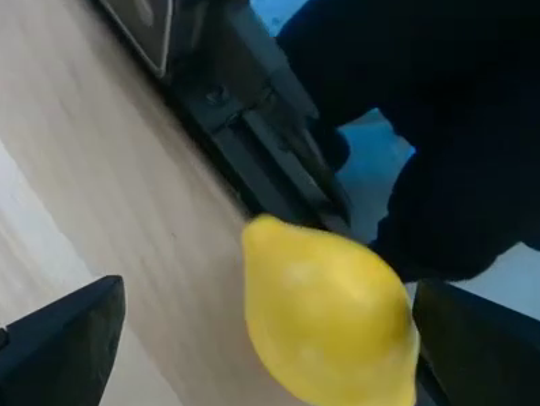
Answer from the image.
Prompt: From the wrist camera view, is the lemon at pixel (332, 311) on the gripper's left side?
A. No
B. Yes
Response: A

